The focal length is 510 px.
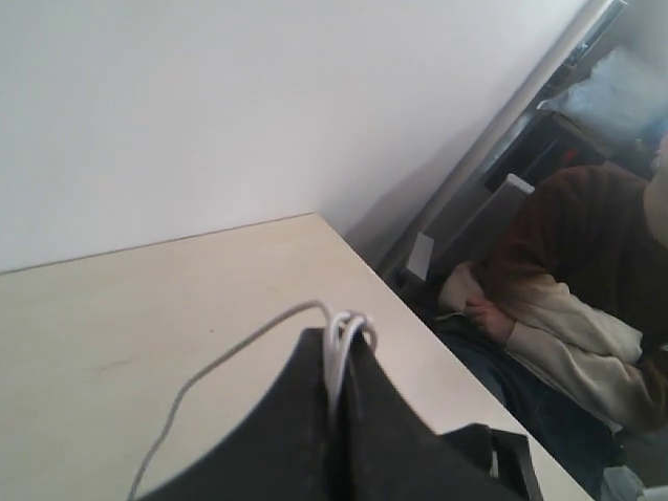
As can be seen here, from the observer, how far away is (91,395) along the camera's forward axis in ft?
1.57

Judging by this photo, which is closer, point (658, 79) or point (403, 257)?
point (403, 257)

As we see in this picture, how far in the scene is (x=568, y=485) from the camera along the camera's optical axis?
2.380 ft

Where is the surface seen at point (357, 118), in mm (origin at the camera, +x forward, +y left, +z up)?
(762, -34, 197)

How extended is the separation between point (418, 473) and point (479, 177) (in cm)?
124.1

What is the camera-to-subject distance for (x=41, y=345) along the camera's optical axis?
19.25 inches

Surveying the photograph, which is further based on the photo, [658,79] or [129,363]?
[658,79]

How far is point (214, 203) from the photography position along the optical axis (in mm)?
679

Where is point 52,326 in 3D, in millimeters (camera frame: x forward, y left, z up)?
(509, 273, -73)

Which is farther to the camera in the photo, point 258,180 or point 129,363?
point 258,180

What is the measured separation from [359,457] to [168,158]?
21.16 inches

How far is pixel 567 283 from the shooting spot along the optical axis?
1.07 metres

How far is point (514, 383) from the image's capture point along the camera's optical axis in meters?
0.98

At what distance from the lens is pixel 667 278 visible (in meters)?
1.01

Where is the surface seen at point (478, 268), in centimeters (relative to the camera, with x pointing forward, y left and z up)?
(115.7, -32.3, -4.0)

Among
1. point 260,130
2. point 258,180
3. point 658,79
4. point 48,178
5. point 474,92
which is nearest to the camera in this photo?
point 48,178

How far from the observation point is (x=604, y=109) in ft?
8.97

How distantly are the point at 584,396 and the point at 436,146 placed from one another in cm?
55.4

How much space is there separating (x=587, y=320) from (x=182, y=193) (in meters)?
0.79

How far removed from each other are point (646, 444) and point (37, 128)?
1.25m

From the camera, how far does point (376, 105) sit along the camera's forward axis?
770mm

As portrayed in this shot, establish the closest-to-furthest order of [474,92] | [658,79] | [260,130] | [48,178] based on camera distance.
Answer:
[48,178] < [260,130] < [474,92] < [658,79]

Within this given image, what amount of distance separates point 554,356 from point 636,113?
2.24 m
